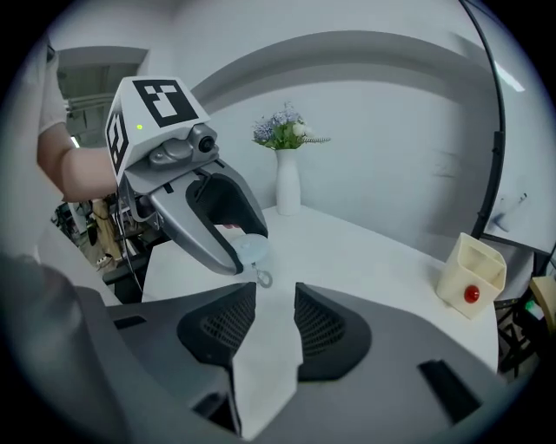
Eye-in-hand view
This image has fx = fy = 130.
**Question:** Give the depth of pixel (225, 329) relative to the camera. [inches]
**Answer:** About 2.7 inches

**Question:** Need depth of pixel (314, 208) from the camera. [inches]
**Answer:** About 28.2 inches

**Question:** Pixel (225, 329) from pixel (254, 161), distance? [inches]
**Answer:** About 31.1 inches

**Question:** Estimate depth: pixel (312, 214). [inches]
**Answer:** About 19.4 inches

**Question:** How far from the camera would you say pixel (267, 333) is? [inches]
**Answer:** About 6.0 inches

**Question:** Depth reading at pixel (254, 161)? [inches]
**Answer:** About 28.7 inches

